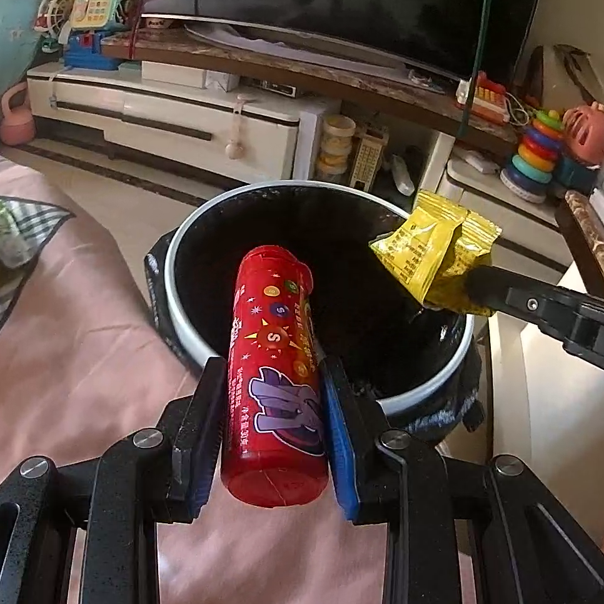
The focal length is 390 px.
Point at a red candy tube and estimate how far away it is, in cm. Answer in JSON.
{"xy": [272, 450], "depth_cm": 8.2}
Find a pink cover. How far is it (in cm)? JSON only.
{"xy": [258, 588], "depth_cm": 12.3}
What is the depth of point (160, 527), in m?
0.139
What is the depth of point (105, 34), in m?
1.086
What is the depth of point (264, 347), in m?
0.107
